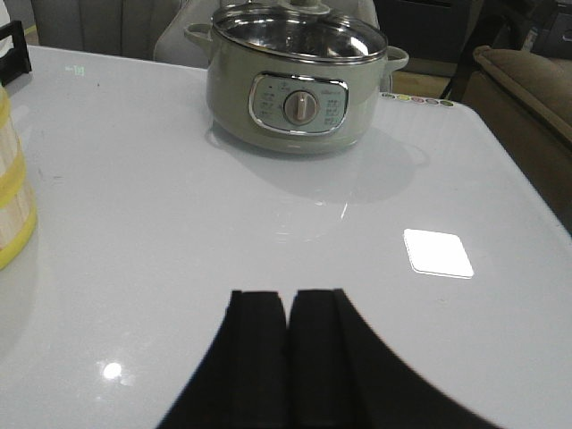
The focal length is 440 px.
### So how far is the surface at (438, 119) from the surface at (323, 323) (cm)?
74.8 cm

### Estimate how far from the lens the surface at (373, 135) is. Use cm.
69.6 cm

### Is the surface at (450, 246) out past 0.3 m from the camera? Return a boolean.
true

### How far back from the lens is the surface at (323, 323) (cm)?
10.2 cm

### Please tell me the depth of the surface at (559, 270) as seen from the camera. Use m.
0.482 m

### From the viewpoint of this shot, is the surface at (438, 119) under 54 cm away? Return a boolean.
false

